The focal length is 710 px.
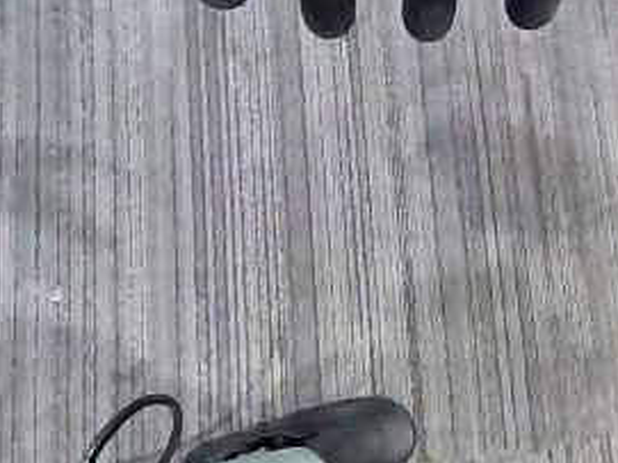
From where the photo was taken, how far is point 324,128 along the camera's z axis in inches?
24.46

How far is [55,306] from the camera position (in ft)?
1.93

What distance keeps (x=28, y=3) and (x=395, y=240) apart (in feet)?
1.20

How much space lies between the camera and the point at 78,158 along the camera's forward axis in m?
0.61

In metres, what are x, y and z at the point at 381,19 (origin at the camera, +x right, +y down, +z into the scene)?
(0.067, -0.195, 0.639)

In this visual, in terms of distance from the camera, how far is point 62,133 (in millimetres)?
609

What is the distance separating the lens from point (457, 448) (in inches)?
23.26

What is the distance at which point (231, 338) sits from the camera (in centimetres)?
59.2

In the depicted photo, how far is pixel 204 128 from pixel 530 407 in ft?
1.19

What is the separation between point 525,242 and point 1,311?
42.7 cm

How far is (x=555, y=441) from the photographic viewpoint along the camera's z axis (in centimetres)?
59.6

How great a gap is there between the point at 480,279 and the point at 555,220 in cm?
9.1

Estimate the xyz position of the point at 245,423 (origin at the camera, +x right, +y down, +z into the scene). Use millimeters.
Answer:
(-47, 149, 584)

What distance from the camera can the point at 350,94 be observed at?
0.63 metres

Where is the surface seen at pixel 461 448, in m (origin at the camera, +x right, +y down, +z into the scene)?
(0.127, 0.178, 0.591)

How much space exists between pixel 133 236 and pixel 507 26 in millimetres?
383

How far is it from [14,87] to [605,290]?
0.53 meters

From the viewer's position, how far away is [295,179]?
0.61 metres
